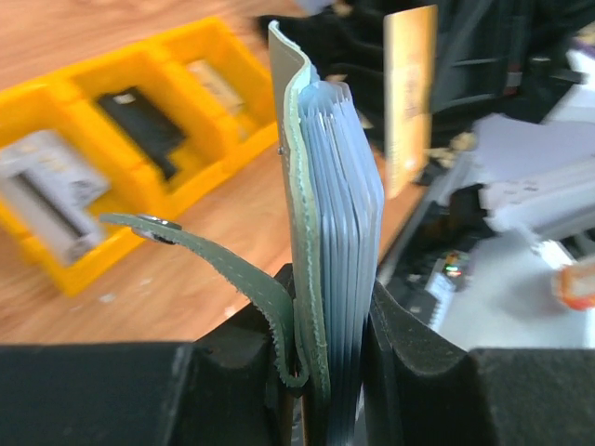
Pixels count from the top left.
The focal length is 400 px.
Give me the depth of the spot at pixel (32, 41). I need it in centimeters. 50.6 cm.
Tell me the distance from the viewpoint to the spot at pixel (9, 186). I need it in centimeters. The depth is 41.9 cm.
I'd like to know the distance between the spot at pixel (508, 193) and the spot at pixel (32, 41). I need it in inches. 25.3 in or so.
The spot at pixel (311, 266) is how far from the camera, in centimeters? 8.2 cm.
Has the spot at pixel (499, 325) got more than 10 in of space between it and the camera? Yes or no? yes
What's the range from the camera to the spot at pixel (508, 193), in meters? Somewhere near 0.551 m.
